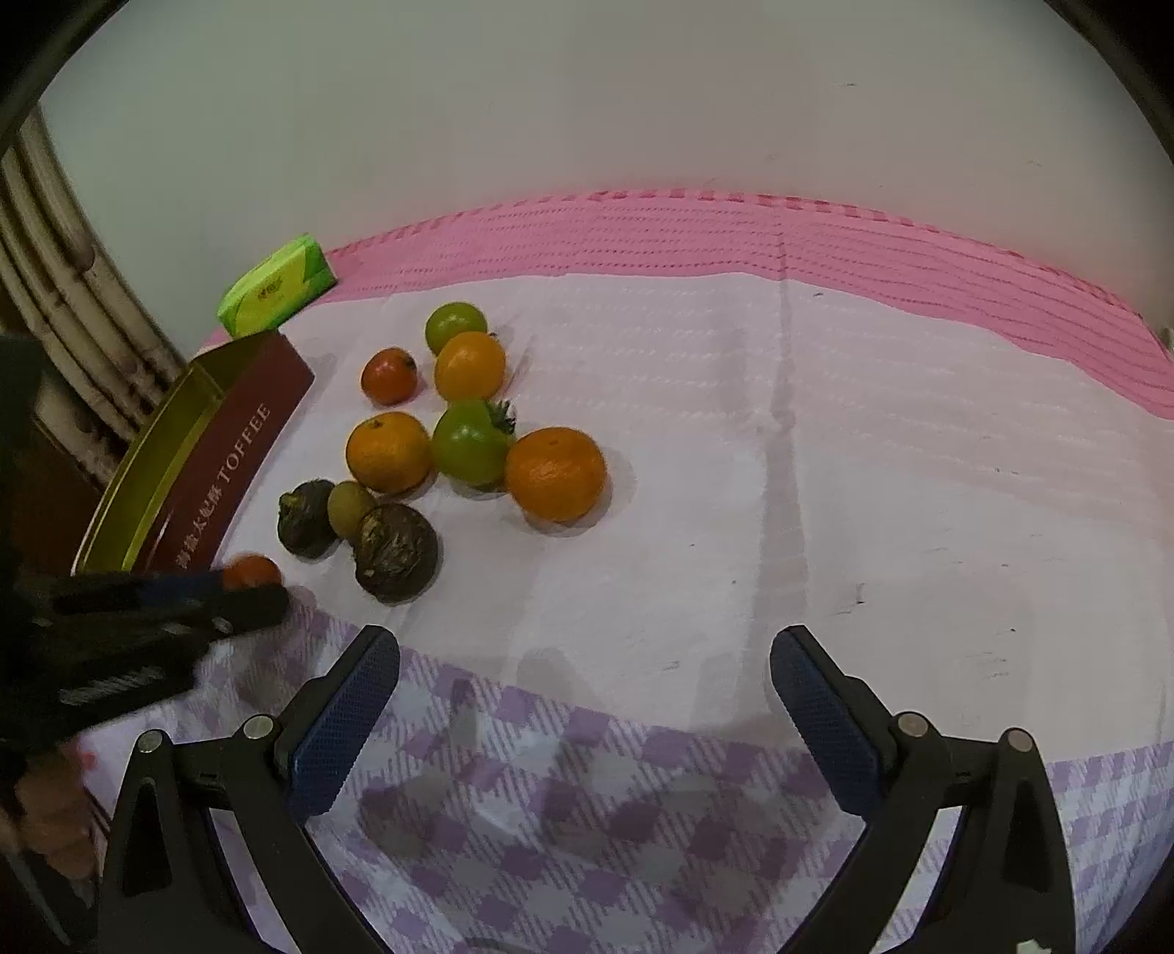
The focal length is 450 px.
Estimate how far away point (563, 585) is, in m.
0.16
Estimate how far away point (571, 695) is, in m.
0.14
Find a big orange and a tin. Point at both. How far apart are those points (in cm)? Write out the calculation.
Big orange: at (556, 474), depth ≈ 15.5 cm
Tin: at (221, 470), depth ≈ 21.6 cm
Offset in the image plane ≈ 21.7 cm
Depth offset = 21.6 − 15.5 = 6.1 cm
Straight-line distance = √(offset in the image plane² + depth offset²) = √(21.7² + 6.1²) = 22.5 cm
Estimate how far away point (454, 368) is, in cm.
20.5
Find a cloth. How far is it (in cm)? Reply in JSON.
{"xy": [808, 478], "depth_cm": 16.2}
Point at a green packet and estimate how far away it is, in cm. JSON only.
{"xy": [276, 292], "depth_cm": 35.2}
